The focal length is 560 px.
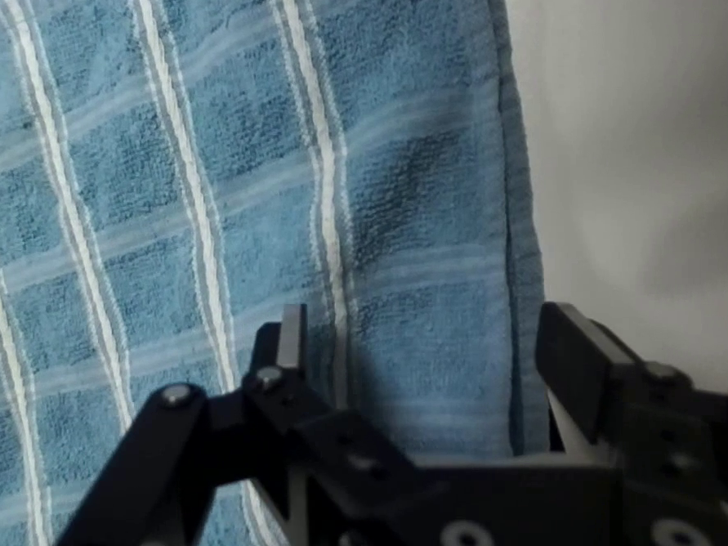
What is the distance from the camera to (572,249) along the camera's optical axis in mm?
182

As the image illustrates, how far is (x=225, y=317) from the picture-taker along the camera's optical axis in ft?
0.660

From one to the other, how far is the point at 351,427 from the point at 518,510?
0.094 ft

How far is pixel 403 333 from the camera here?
0.623ft

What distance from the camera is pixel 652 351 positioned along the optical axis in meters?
0.180

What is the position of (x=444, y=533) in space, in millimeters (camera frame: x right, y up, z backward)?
(10, -34, -74)

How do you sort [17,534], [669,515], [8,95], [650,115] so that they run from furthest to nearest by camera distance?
[17,534] → [8,95] → [650,115] → [669,515]

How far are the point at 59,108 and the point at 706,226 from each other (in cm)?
23.4

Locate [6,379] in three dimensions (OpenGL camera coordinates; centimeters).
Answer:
(-16.3, -4.9, -24.3)

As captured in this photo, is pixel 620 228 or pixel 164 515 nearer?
pixel 164 515

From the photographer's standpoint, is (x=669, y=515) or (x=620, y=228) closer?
(x=669, y=515)

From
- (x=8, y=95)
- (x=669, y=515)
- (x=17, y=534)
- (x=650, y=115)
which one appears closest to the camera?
(x=669, y=515)

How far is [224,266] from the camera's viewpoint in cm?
20.1

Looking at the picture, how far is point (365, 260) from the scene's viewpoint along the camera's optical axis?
0.602ft

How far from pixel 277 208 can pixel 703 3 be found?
0.137m

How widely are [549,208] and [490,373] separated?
5.5 cm

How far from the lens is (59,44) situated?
0.215 m

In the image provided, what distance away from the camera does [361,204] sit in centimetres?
17.9

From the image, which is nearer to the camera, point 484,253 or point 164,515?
point 164,515

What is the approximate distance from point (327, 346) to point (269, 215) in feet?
0.161

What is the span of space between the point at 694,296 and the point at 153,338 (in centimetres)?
18.8

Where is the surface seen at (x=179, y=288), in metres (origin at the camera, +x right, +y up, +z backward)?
(-0.071, -0.006, -0.211)

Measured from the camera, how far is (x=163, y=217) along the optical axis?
8.25 inches
